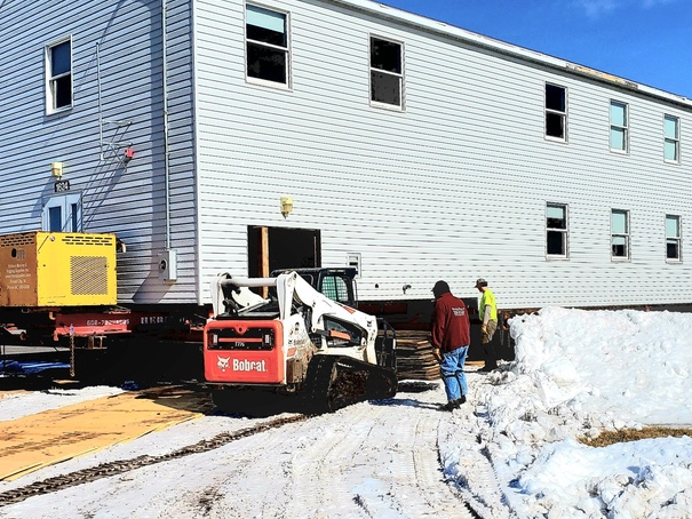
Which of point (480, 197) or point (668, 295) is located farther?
point (668, 295)

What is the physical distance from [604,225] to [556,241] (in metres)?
2.12

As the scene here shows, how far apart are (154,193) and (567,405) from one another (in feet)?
27.8

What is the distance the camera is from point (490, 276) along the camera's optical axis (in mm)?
19687

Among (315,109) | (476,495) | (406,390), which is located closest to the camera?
(476,495)

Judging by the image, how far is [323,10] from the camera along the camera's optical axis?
16715mm

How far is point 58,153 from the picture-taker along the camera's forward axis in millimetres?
17478

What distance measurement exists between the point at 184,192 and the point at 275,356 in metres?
5.07

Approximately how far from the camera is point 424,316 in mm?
17729

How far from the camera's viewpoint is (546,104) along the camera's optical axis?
2167 centimetres

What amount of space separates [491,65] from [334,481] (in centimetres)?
1491

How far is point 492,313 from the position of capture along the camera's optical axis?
16.9 metres

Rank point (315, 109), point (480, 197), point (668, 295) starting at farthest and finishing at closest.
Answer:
1. point (668, 295)
2. point (480, 197)
3. point (315, 109)

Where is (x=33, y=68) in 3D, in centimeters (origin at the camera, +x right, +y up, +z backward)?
(-676, 415, -1839)

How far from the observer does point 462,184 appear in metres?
19.3

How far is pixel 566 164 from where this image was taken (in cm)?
2202

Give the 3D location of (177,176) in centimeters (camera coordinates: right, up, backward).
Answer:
(-298, 147, -1484)

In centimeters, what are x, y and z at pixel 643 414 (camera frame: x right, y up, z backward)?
(389, -203, -1049)

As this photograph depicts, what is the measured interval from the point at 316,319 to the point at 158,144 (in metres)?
5.48

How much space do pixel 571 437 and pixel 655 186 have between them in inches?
698

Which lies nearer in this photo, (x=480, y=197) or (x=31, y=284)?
(x=31, y=284)

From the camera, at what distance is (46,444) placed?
9511mm

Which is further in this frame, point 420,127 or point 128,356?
point 420,127
